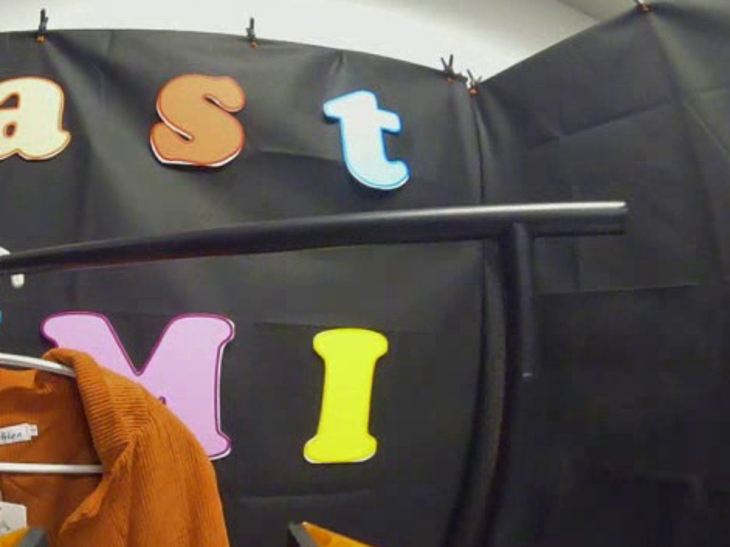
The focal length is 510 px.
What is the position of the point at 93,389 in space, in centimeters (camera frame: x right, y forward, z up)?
(-19.1, 30.7, -9.6)

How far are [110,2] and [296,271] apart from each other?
3.266 ft

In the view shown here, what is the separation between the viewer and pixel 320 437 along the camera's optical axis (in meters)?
0.89

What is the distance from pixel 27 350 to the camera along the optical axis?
67.4 cm

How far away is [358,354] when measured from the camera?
97.1cm

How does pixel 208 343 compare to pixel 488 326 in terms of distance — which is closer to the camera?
pixel 208 343

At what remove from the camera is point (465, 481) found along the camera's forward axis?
1.05 meters

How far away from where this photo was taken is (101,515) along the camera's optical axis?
293mm

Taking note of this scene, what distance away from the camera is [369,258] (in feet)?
3.45

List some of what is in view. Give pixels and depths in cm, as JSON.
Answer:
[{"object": "black clothes rail", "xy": [256, 236], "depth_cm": 26.3}]

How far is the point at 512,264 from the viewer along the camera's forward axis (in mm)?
230

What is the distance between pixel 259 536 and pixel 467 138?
120.1 cm

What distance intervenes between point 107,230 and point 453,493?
0.98 m

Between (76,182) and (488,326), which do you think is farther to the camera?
(488,326)

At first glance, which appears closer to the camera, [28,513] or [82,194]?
[28,513]

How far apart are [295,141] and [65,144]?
1.583ft

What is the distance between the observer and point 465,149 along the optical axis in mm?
1314

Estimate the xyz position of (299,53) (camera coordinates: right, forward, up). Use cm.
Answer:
(-11.4, 113.9, 62.5)
